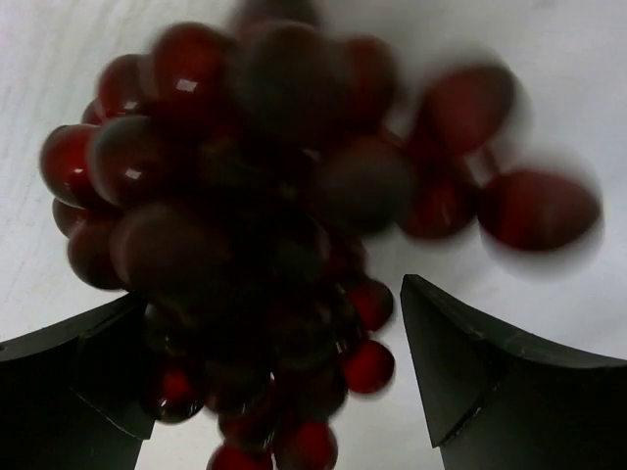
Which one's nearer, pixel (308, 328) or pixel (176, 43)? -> pixel (176, 43)
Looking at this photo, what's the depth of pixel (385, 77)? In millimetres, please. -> 80
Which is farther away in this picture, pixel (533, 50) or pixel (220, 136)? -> pixel (533, 50)
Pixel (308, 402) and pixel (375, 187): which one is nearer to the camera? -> pixel (375, 187)
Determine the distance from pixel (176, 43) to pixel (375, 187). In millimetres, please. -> 43
